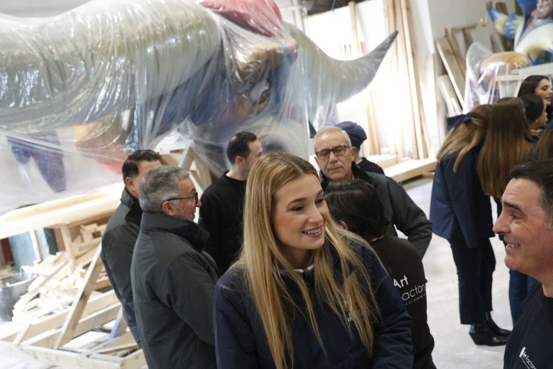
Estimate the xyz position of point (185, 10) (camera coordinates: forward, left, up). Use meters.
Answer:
(4.14, 0.54, 1.04)

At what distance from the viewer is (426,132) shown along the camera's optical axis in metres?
10.8

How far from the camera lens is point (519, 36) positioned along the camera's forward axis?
1074 centimetres

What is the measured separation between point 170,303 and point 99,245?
365cm

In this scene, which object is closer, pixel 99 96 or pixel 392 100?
pixel 99 96

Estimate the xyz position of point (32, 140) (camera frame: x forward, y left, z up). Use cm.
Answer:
(340, 122, 22)

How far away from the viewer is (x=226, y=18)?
15.1ft

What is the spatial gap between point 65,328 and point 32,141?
1.71 m

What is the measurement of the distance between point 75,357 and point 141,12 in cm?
215

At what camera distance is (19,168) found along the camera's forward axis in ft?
11.1

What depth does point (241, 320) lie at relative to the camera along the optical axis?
66.1 inches

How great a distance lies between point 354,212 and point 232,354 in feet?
2.29

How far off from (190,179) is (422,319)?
985mm

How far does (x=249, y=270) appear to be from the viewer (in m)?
1.69

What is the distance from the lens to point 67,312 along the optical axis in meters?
5.12

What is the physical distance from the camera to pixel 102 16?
385cm

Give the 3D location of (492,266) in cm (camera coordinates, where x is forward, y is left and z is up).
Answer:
(416, -131, -50)

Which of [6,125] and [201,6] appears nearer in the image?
[6,125]

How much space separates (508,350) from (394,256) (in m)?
0.75

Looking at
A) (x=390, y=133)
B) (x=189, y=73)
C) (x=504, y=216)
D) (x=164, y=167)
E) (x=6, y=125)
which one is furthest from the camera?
(x=390, y=133)

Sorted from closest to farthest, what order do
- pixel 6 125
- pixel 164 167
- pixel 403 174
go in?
pixel 164 167 → pixel 6 125 → pixel 403 174

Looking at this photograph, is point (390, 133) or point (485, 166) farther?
point (390, 133)

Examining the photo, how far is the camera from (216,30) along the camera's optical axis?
4307mm
